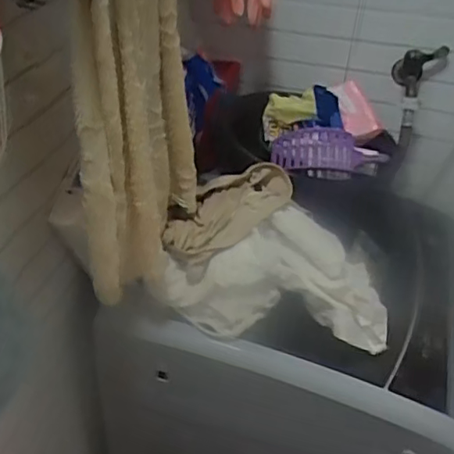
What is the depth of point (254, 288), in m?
0.68
